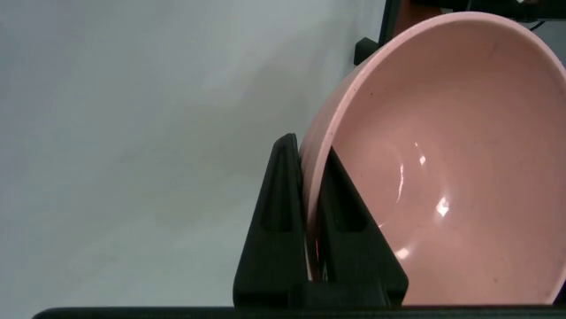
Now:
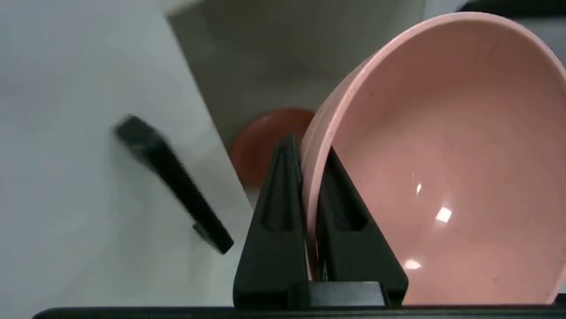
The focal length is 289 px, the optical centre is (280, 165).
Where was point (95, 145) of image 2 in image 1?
out of view
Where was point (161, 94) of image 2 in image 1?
out of view
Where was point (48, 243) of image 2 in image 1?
out of view
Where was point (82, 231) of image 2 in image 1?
out of view
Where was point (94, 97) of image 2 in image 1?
out of view
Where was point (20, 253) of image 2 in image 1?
out of view
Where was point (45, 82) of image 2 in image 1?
out of view
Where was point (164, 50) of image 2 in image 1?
out of view
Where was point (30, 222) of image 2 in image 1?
out of view
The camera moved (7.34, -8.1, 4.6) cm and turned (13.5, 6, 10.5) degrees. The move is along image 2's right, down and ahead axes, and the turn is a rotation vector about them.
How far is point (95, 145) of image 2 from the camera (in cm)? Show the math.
Match in image 1: out of view, so can't triangulate
Depth ≈ 9.5 cm
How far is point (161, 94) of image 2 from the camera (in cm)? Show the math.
Match in image 1: out of view, so can't triangulate
Depth ≈ 10.7 cm
